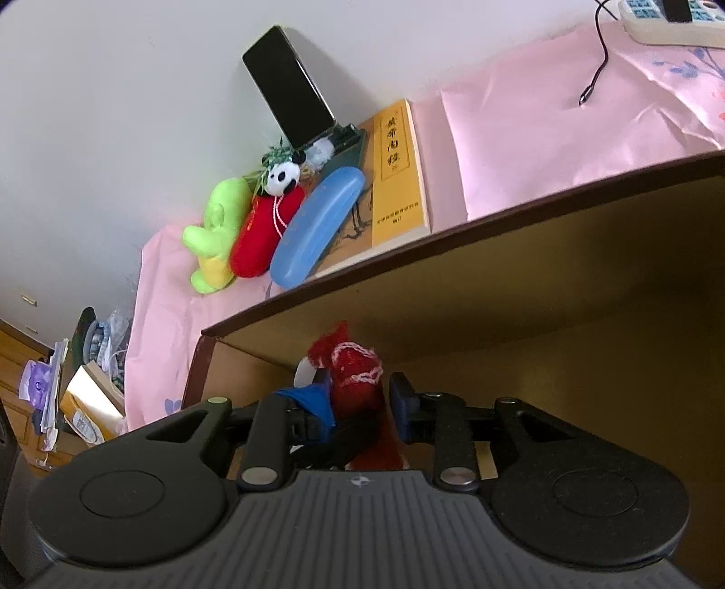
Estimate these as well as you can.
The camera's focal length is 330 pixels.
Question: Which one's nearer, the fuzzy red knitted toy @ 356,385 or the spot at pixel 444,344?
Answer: fuzzy red knitted toy @ 356,385

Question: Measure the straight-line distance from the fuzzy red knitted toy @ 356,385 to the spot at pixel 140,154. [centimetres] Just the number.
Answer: 59.5

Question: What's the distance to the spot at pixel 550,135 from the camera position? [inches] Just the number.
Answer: 9.6

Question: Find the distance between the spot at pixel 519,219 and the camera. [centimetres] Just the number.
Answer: 11.5

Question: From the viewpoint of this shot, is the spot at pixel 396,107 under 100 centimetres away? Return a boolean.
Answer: True

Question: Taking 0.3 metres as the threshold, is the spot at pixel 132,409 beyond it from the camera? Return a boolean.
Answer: True

